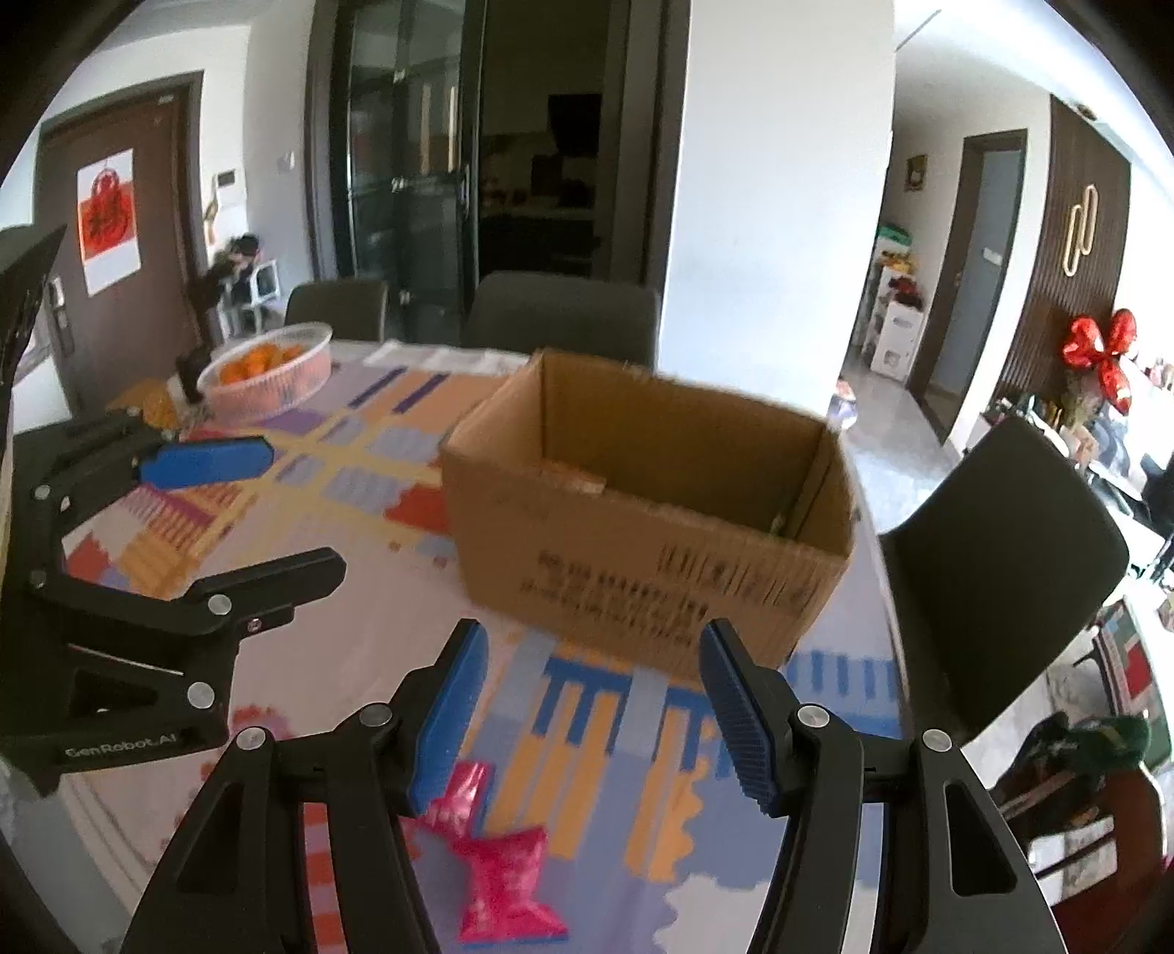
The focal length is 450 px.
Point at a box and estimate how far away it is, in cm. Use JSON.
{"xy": [625, 555], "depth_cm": 22.9}
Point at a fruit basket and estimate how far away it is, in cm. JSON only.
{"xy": [271, 372], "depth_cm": 49.8}
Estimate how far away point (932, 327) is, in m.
2.392
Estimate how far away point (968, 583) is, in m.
0.507
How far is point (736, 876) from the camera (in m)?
0.188
